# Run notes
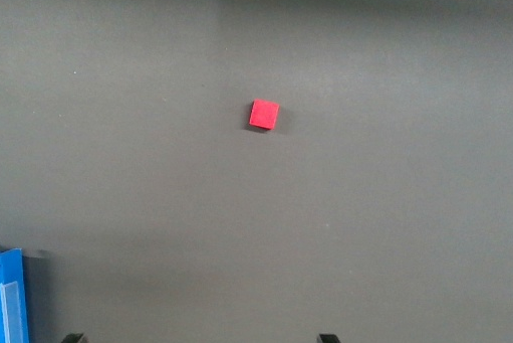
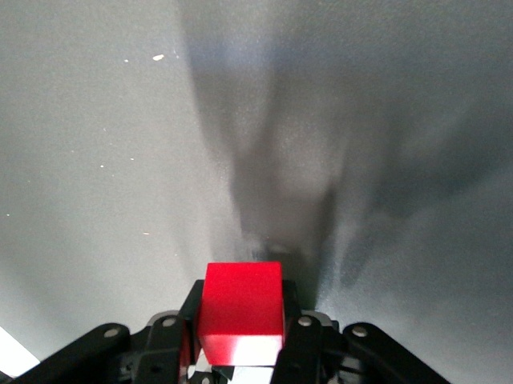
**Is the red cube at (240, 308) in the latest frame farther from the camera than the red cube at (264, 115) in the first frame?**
nope

